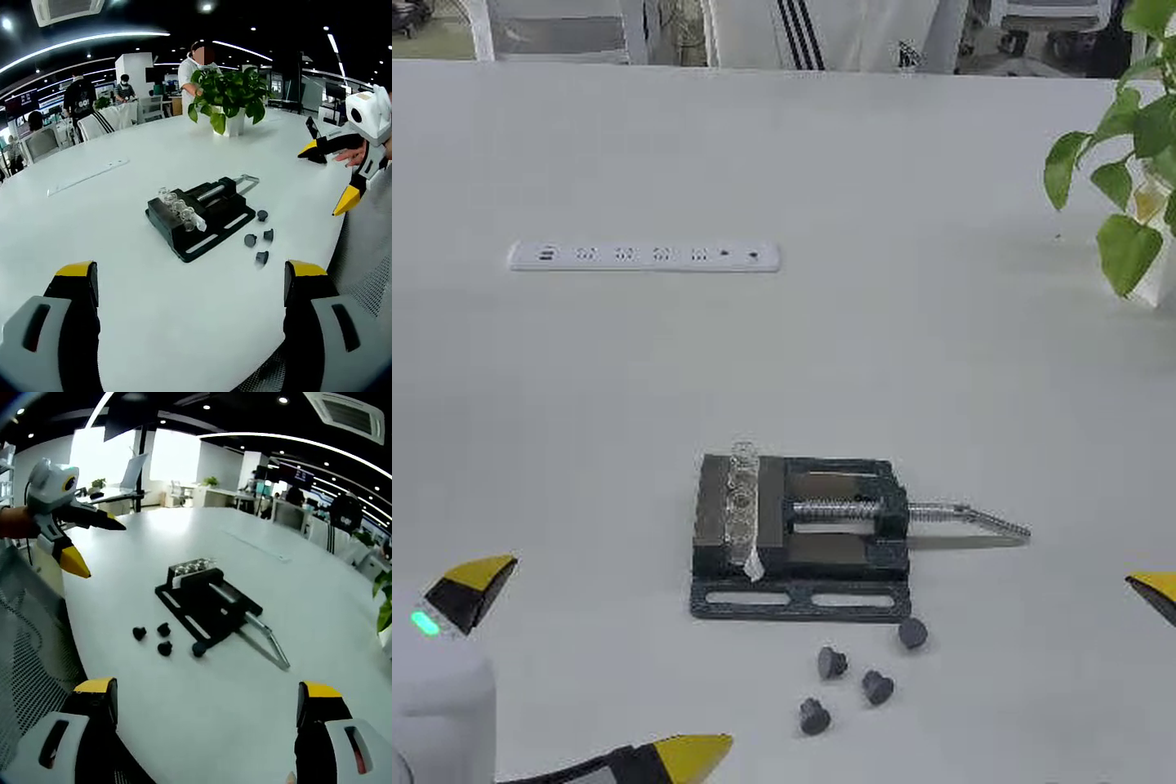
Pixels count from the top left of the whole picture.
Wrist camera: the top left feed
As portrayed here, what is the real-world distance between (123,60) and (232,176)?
16.732 ft

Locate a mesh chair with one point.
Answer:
(384,254)

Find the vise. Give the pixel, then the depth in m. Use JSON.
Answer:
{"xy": [200, 213], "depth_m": 0.241}

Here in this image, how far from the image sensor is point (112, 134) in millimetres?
933

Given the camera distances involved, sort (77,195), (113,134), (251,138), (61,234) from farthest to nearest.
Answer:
1. (113,134)
2. (251,138)
3. (77,195)
4. (61,234)

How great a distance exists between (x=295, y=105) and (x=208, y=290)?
197.7cm

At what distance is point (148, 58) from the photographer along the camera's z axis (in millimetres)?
3702

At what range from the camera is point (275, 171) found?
0.421m

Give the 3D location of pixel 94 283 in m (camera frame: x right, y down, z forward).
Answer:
(-0.061, 0.054, 0.082)

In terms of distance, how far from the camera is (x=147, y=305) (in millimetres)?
168

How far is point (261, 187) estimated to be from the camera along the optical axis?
365 mm

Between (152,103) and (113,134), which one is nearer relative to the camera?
(113,134)

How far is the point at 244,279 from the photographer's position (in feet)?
0.635

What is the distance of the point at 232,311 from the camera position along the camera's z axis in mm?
160

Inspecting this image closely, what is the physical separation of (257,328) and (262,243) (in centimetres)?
12.9

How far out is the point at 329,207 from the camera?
28.6 cm

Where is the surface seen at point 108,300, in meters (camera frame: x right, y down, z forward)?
(-0.107, 0.134, 0.167)

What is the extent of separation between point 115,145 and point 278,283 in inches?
31.06

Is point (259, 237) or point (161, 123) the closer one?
point (259, 237)

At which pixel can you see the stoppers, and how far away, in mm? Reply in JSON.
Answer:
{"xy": [249, 240], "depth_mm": 235}
